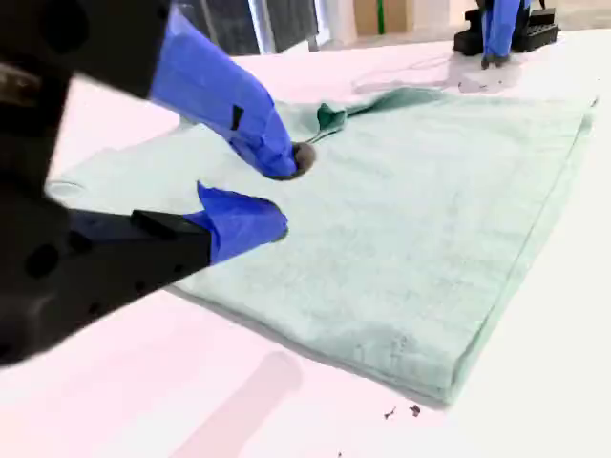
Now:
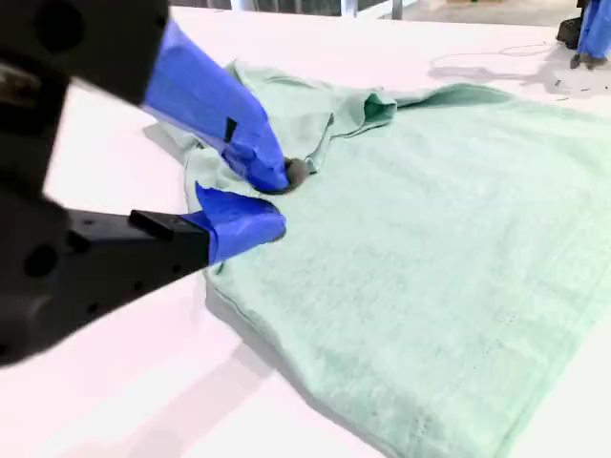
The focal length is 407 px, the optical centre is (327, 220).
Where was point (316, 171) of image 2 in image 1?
hidden
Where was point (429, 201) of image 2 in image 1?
[386, 185]
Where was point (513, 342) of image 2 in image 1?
[469, 278]
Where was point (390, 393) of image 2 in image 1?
[371, 331]
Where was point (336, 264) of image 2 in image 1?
[311, 244]
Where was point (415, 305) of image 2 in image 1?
[384, 264]
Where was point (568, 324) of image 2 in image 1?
[513, 258]
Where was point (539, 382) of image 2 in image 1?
[494, 303]
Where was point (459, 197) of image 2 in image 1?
[411, 178]
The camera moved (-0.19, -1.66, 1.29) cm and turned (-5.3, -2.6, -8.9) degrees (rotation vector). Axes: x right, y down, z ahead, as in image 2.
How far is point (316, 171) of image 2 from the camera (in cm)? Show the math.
Match in image 1: hidden, so can't triangulate
Depth ≈ 14.5 cm
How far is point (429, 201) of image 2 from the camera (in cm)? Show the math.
Match in image 1: (386, 185)
Lens distortion: small
With the camera's turn undone = (386, 185) rotated by (5.3, 2.6, 8.9) degrees = (413, 158)
Disparity in y = 158 − 201 = -43 px
Pixels from centre = 158 − 220 = -62 px
Depth = (focal length × move down − pixels from centre × move ahead) ÷ disparity = (407 × (-1.66) − (-62) × 1.29) ÷ (-43) = (-675.62 − (-79.98)) ÷ (-43) = -595.64 ÷ (-43) = 13.9 cm
